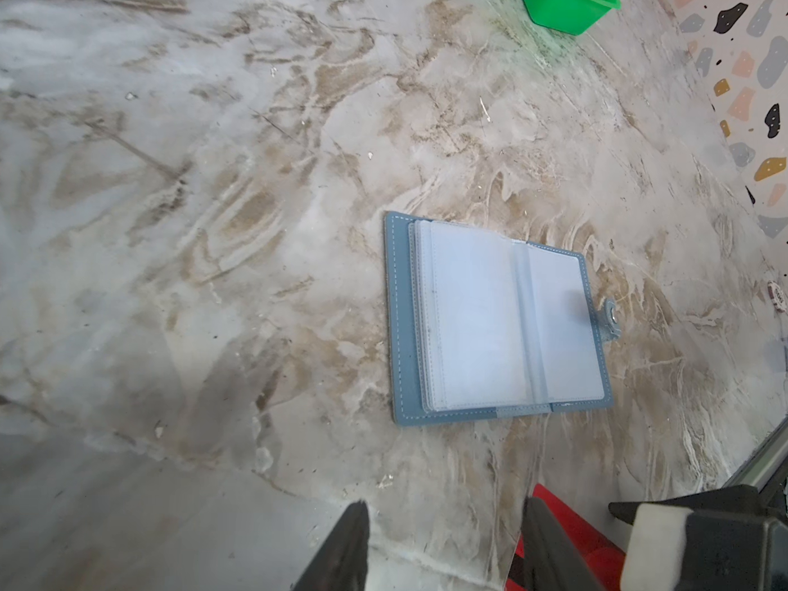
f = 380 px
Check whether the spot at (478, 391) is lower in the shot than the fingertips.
No.
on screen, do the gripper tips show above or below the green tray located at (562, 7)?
The gripper tips appear below the green tray located at (562, 7) in the image.
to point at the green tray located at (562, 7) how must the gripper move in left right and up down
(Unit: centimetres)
Needs 10.2 centimeters right and 15.6 centimeters up to point at the green tray.
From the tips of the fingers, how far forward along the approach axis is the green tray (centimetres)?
Looks like 34.2 centimeters.
